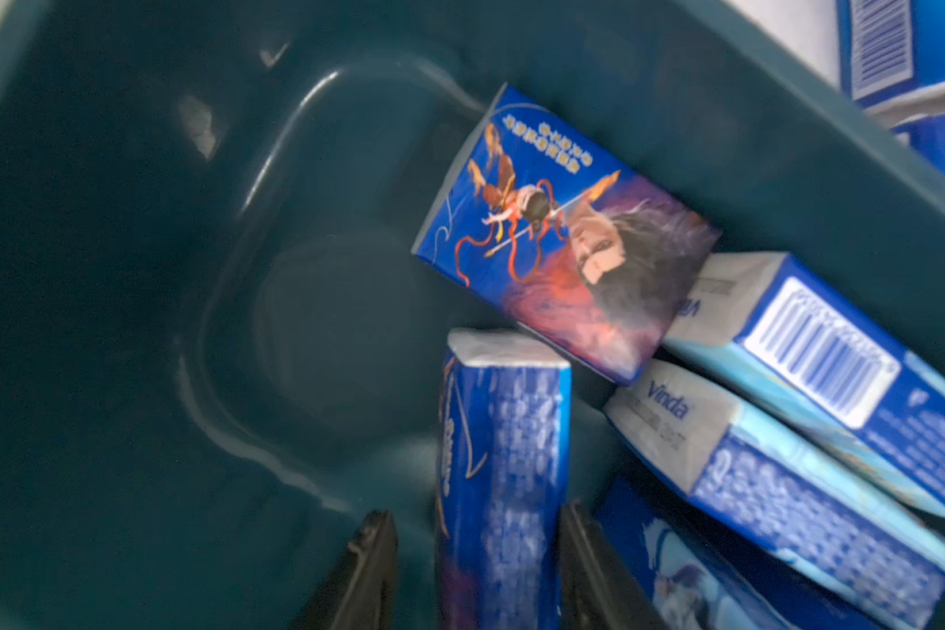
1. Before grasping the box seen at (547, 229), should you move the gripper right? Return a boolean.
True
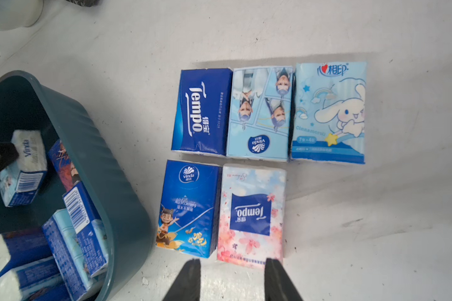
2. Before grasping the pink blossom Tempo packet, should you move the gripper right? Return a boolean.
True
